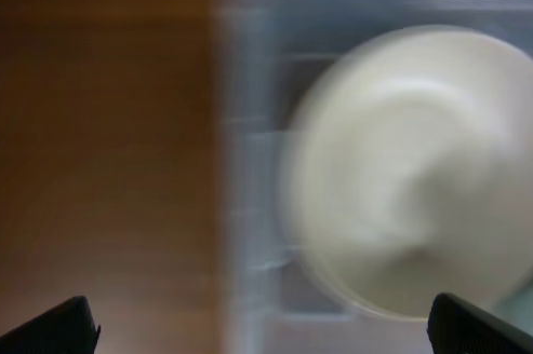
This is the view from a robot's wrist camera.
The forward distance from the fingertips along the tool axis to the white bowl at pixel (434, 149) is 21.0 centimetres.
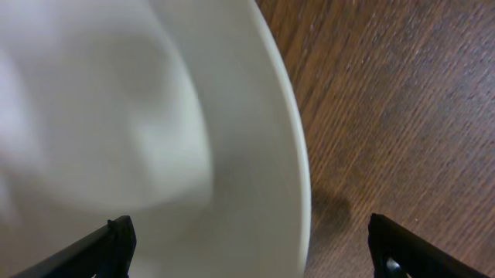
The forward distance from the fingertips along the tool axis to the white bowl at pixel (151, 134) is 4.0 centimetres.
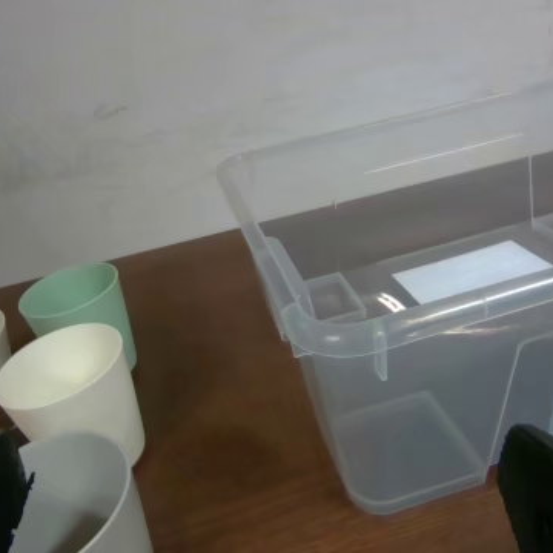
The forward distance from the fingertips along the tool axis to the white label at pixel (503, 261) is 33.8 centimetres.
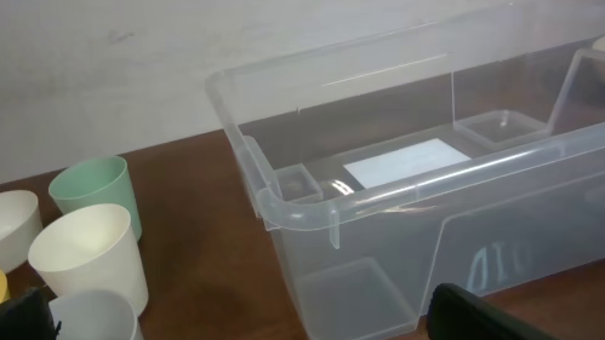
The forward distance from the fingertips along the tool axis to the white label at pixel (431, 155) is 33.8 centimetres.
